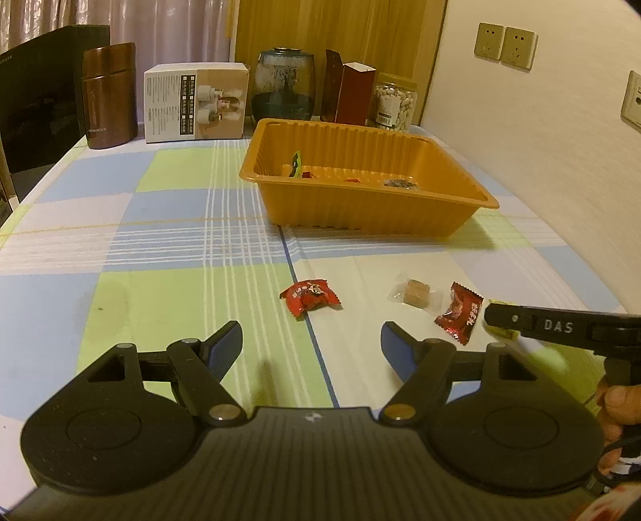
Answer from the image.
Query: Is it the surface at (192, 324) or the surface at (294, 83) that's closer to the camera?
Result: The surface at (192, 324).
Query: Is it the surface at (411, 41) or the surface at (211, 151) that's closer to the camera?
Result: The surface at (211, 151).
Query: Is it the surface at (392, 292) or the surface at (476, 145) that's closer to the camera?
Result: The surface at (392, 292).
